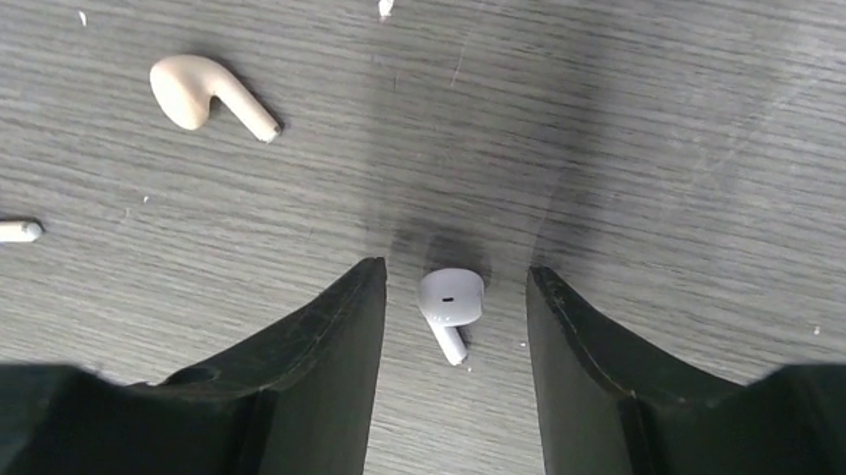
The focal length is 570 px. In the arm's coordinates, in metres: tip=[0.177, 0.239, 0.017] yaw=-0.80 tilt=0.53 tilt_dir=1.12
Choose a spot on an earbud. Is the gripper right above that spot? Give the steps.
Earbud: at (451, 293)
Spot straight below the gripper: (453, 282)
Offset right in the picture ≈ -0.001 m
Offset up in the picture ≈ -0.002 m
Picture right, in the arm's axes = (cos(yaw), sin(yaw)) = (cos(-0.80), sin(-0.80)) = (0.697, -0.717)
Picture up, in the arm's axes = (-sin(yaw), cos(yaw)) = (0.717, 0.697)
Move = offset right × picture right + offset up × picture up = -0.001 × (0.697, -0.717) + (-0.002) × (0.717, 0.697) = (-0.002, -0.001) m
Target = tip + move = (0.177, 0.239) + (-0.002, -0.001) = (0.175, 0.238) m
Distance to move = √((-0.002)² + (-0.001)²) = 0.002 m
Lined up (within 0.02 m)? 0.002 < 0.02, so yes
